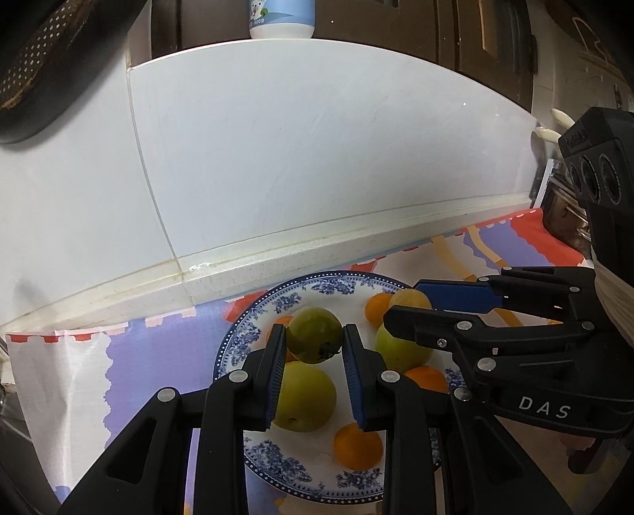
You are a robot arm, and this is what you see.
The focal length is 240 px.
Seen from the camera, point (297, 411) lies at a depth of 129 mm.
The distance separating point (297, 411) and point (253, 104) is roughly 220 mm.
From the lens, point (210, 171) is about 177 mm away.
From the lens, point (172, 301) is about 220 mm away.
The camera's distance to point (253, 104) comes out to 155 mm.
The range from the camera to point (350, 428) is 131 mm.
Point (229, 221) is at a depth of 213 mm.
